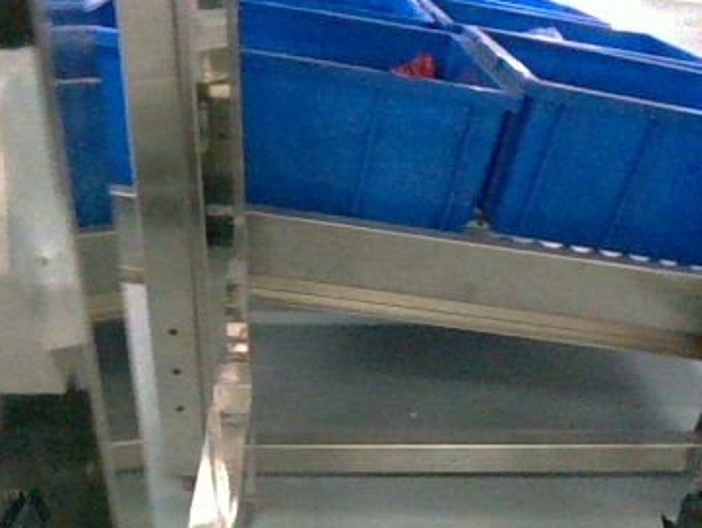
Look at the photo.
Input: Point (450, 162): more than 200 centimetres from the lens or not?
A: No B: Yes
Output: A
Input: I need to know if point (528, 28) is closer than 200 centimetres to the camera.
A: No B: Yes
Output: B
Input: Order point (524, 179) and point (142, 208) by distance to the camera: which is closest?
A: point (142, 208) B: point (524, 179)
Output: A
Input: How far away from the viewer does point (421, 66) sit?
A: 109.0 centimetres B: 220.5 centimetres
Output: A
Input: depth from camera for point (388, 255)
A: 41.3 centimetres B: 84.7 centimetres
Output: B
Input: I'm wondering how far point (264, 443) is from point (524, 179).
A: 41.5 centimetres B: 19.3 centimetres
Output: A
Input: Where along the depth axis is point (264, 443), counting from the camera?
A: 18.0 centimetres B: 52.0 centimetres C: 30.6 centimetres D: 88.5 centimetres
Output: D
